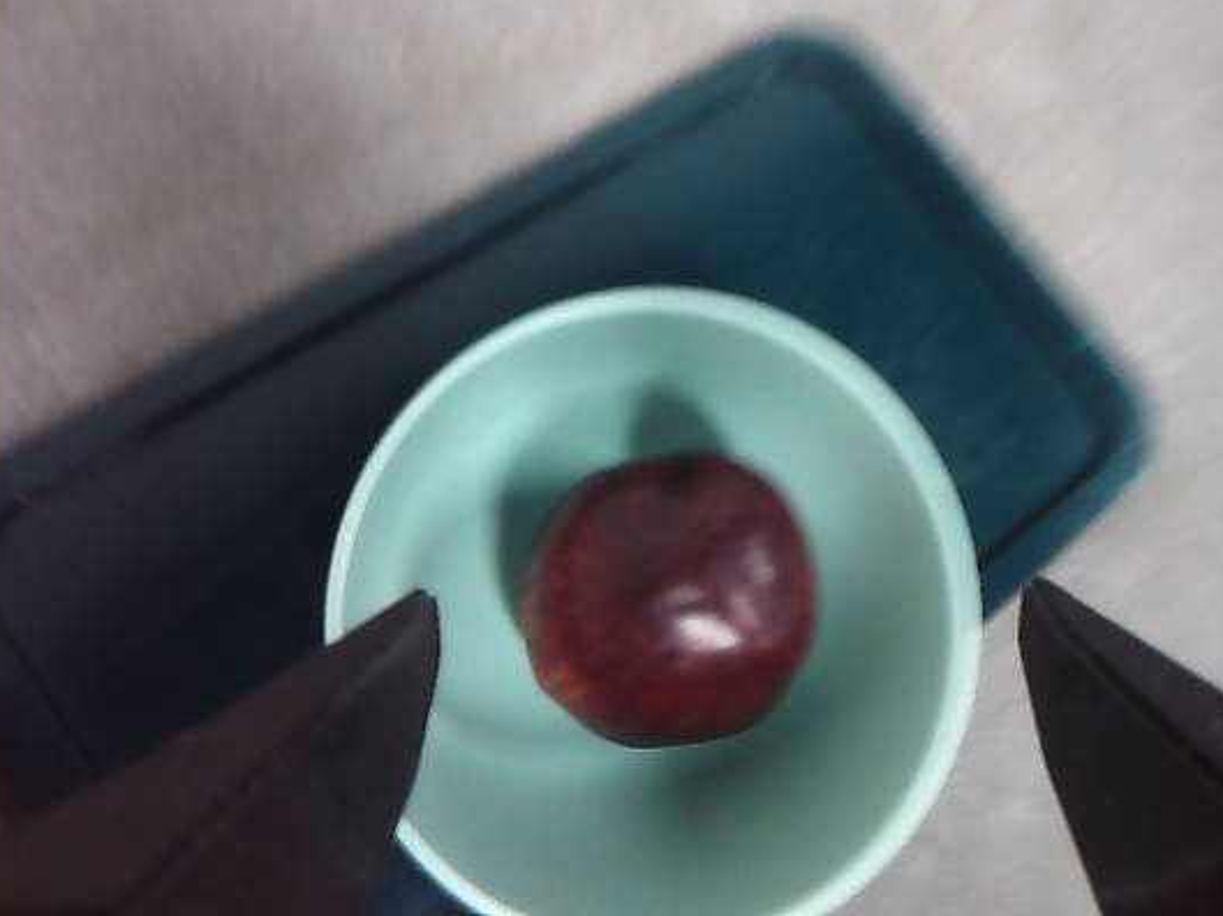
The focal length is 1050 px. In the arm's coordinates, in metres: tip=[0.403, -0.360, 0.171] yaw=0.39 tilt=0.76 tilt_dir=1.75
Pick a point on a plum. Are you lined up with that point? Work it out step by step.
Plum: pixel (666, 600)
Going straight down, the gripper lands at: (650, 685)
Offset right in the picture ≈ 0.002 m
Offset up in the picture ≈ 0.016 m
Picture right, in the arm's axes = (cos(yaw), sin(yaw)) = (cos(0.39), sin(0.39)) = (0.925, 0.380)
Picture up, in the arm's axes = (-sin(yaw), cos(yaw)) = (-0.380, 0.925)
Move = offset right · picture right + offset up · picture up = 0.002 · (0.925, 0.380) + 0.016 · (-0.380, 0.925) = (-0.004, 0.016) m
New position = tip + move = (0.403, -0.360) + (-0.004, 0.016) = (0.399, -0.344) m
Distance to move = √((-0.004)² + 0.016²) = 0.016 m
Lined up (within 0.02 m)? 0.016 < 0.02, so yes
